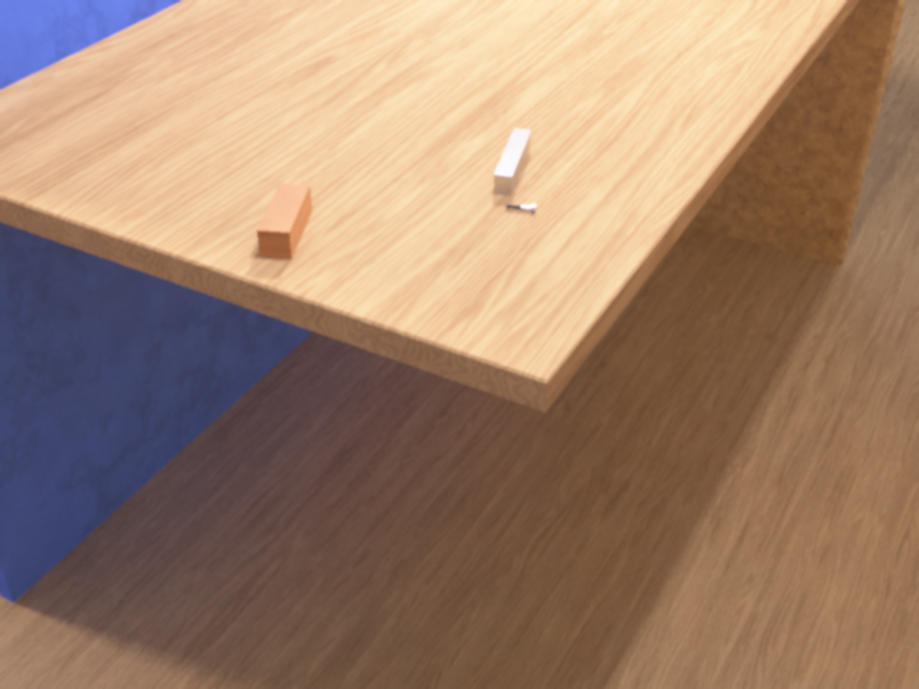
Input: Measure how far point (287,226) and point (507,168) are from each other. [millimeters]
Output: 207
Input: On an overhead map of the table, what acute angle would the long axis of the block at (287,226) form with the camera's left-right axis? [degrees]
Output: 84
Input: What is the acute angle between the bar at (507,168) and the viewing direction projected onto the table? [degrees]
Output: 13
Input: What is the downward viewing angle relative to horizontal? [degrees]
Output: 37
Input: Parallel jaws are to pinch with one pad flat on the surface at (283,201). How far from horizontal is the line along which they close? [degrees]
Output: 90
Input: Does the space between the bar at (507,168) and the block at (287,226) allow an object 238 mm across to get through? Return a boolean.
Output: false
